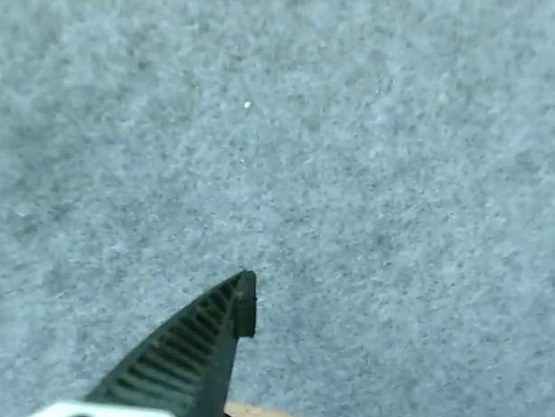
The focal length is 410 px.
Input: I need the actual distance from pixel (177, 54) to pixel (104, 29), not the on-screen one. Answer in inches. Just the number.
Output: 0.9
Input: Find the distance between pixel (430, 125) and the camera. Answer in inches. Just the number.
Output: 5.5
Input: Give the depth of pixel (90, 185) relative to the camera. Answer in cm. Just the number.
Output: 13.5
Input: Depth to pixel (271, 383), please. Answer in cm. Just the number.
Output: 15.4
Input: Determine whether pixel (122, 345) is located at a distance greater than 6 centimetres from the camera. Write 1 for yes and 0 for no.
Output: 1
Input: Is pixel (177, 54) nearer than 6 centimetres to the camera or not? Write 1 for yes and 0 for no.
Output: 0
